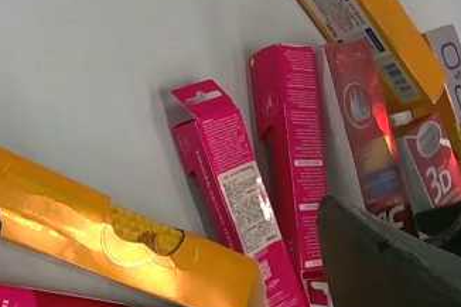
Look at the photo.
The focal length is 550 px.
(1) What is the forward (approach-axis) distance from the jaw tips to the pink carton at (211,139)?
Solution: 14.2 cm
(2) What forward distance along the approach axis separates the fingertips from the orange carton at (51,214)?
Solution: 6.2 cm
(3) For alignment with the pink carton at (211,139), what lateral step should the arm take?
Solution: Right: 3.3 cm
